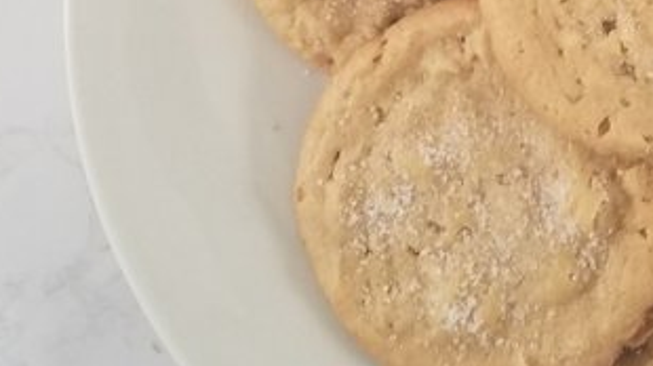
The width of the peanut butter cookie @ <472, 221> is 75 mm.
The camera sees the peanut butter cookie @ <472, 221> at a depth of 450 mm.
